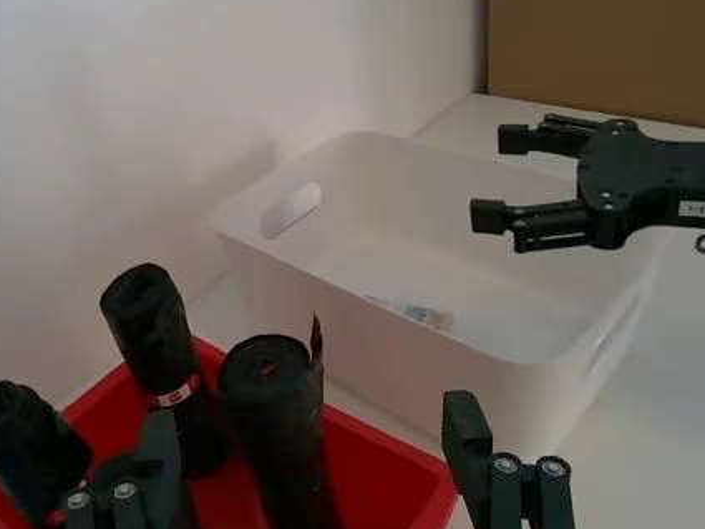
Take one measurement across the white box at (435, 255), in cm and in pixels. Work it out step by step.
Real size ≈ 21.8 cm
Endpoints: (357, 392), (491, 159)
Apparent size = sqrt((491 - 357)^2 + (392 - 159)^2) = 269 px
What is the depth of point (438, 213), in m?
0.595
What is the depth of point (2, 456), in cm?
31.4
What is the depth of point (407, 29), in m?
0.785
